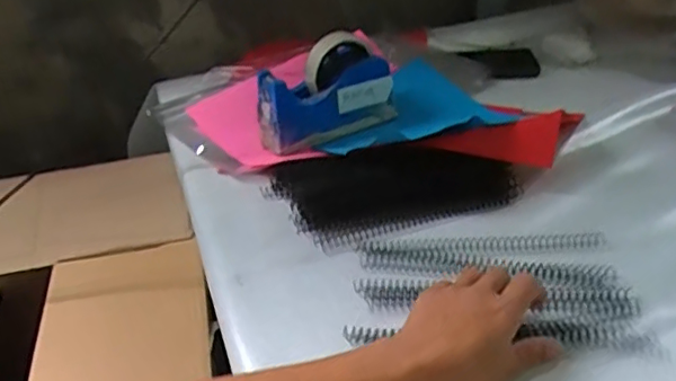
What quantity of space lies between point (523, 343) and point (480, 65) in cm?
51.9

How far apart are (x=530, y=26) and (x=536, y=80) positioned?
16.4 cm

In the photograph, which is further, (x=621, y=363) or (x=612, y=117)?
(x=612, y=117)

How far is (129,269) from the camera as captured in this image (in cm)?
73.0

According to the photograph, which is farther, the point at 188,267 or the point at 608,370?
the point at 188,267

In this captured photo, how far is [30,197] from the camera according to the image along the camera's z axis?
80.5cm

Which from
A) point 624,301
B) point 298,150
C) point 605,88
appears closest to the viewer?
point 624,301

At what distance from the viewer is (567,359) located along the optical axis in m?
0.461

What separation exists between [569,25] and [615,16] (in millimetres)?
67

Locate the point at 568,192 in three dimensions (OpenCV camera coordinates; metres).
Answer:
(0.225, 0.002, 0.623)

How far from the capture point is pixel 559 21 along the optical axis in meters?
0.962

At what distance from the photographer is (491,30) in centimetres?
98.8

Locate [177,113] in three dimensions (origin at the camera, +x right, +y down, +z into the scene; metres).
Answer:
(-0.211, -0.101, 0.837)

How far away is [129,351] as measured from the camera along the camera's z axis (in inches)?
29.99

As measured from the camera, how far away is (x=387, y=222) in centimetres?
59.9

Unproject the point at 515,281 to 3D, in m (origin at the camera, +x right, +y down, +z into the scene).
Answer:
(0.127, 0.065, 0.458)

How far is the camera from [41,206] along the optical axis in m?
0.804

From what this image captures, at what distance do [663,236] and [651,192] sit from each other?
67mm

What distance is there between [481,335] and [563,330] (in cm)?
9.2

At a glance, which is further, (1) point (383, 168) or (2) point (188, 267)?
(2) point (188, 267)

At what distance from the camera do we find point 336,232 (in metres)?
0.599

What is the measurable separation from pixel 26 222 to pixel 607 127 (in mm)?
704

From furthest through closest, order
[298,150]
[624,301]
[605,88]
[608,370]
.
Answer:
[605,88] > [298,150] > [624,301] > [608,370]
